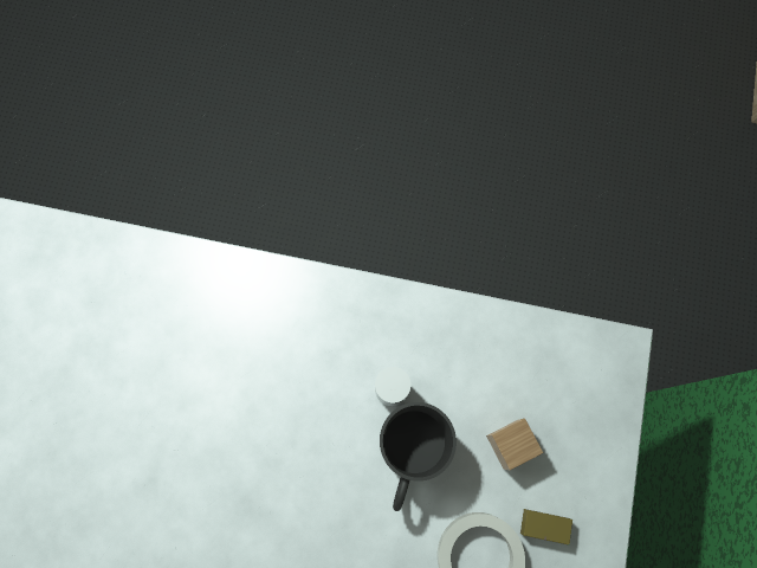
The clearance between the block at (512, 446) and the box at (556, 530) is 5.3 centimetres.
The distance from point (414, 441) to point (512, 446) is 12.4 centimetres.
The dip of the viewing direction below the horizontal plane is 76°.
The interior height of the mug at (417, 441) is 7.4 centimetres.
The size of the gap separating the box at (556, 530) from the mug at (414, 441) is 11.6 centimetres.
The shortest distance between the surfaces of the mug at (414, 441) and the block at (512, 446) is 4.9 centimetres.
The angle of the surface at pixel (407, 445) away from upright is 90°.
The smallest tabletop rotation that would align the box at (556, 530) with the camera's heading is 80°.
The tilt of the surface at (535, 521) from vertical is 90°.
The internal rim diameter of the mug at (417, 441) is 8.3 centimetres.
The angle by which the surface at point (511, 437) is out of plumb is 90°.
